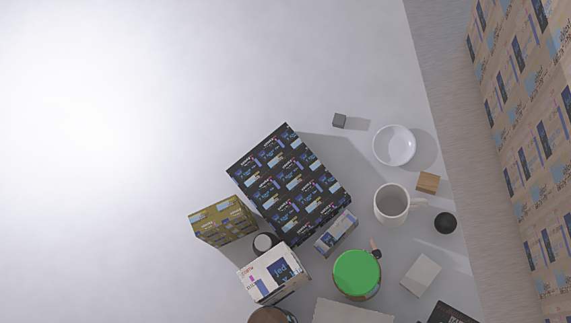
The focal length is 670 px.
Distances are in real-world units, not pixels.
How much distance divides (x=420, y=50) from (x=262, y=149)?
3.994 feet

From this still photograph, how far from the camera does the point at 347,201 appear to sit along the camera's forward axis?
1.290 m

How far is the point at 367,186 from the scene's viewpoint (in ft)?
4.354

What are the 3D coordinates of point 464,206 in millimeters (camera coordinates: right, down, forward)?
(587, 147, 2190)

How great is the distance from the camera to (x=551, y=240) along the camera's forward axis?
1825mm

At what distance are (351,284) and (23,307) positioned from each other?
68.5 centimetres

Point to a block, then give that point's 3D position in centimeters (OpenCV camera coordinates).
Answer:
[427,183], at (27.3, 4.2, 127.7)

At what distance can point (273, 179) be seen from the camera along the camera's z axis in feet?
4.248

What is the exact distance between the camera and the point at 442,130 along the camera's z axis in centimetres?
226.6

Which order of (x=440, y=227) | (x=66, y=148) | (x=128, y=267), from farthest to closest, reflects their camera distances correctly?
1. (x=66, y=148)
2. (x=128, y=267)
3. (x=440, y=227)

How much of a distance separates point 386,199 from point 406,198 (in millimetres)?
76

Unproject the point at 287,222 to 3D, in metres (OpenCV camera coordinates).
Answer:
(0.004, 0.116, 1.269)

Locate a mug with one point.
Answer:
[394, 204]

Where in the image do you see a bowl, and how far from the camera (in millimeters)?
(394,145), 1337 millimeters

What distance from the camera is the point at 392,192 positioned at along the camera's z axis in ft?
4.179

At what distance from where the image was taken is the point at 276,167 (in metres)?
1.300

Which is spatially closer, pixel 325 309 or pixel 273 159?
pixel 325 309

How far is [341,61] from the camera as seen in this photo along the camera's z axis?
1403 mm

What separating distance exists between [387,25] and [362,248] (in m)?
0.475

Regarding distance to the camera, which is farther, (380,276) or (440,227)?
(440,227)

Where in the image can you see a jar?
(357, 275)
